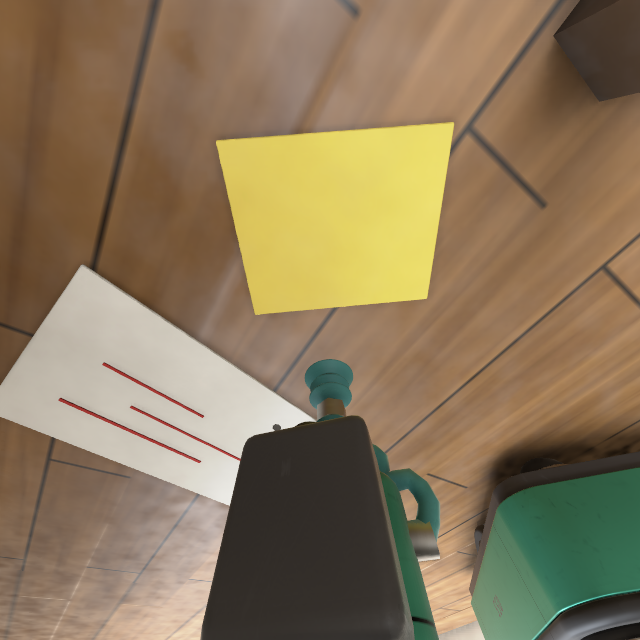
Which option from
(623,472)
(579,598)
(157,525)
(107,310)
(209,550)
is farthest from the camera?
(209,550)

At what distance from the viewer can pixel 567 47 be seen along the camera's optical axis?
16.7 cm

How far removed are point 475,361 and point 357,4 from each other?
0.323 m

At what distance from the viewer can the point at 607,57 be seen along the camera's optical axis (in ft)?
0.516

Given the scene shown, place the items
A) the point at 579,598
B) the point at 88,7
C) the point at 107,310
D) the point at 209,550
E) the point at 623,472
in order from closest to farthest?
the point at 88,7 → the point at 107,310 → the point at 579,598 → the point at 623,472 → the point at 209,550

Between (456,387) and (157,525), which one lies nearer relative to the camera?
(456,387)

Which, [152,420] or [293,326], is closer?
[293,326]

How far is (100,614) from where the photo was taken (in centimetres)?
64.6

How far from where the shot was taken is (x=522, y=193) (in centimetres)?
21.3

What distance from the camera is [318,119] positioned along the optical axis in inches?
7.07

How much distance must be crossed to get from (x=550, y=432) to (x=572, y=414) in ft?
0.134

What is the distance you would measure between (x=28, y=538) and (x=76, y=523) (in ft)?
0.335

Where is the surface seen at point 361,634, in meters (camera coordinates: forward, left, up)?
(0.035, -0.006, -0.043)

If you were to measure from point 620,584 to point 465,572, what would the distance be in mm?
568

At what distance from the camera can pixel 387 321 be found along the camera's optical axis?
10.50 inches

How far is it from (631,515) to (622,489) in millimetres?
31

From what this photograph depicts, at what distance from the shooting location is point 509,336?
0.287 m

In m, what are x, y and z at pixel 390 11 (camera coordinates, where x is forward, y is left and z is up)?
(0.156, -0.043, 0.186)

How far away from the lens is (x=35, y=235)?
0.670 ft

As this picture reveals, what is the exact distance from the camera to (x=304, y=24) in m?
0.156

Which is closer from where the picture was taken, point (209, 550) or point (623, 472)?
point (623, 472)

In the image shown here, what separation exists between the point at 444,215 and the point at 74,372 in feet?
1.286

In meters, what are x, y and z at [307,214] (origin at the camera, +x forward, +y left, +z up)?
(0.207, 0.010, 0.085)
